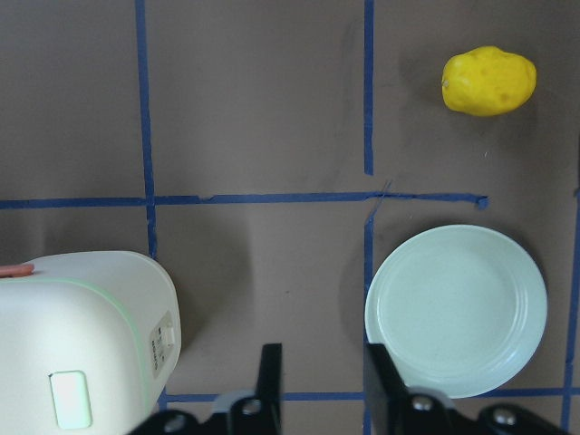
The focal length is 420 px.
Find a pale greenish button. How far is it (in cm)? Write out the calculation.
Location: (71, 399)
Opposite edges: (53, 403), (88, 397)
Size in pixels = sqrt((88 - 53)^2 + (403 - 397)^2) = 36 px
Physical size: about 2.6 cm
Depth = focal length * physical size / size in pixels = 420 * 2.6 / 36 = 30.3 cm
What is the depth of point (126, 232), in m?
0.475
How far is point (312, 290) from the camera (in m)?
0.482
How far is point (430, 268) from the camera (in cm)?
46.8
